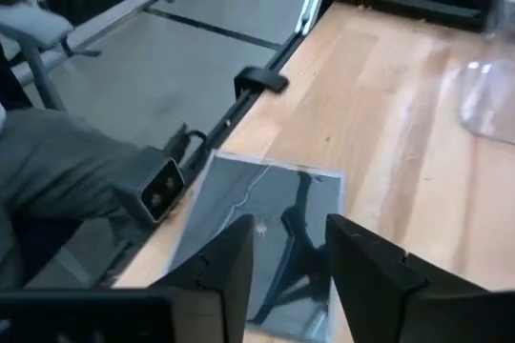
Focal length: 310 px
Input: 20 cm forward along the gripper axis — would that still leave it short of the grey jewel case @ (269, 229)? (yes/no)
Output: No
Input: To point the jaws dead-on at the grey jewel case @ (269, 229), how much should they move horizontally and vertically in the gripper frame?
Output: Left by 0.4 cm; down by 7.5 cm
